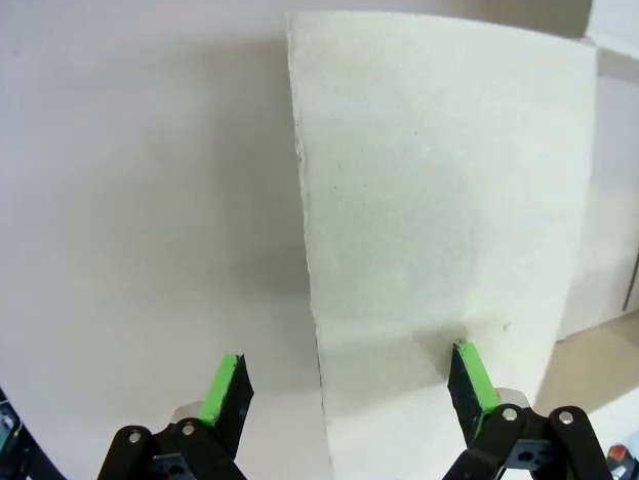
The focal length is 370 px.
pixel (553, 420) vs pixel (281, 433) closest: pixel (553, 420)
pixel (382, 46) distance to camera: 4 in
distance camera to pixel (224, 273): 9 in
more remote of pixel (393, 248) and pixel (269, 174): pixel (269, 174)
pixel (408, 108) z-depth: 4 in
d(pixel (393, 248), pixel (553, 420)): 3 in
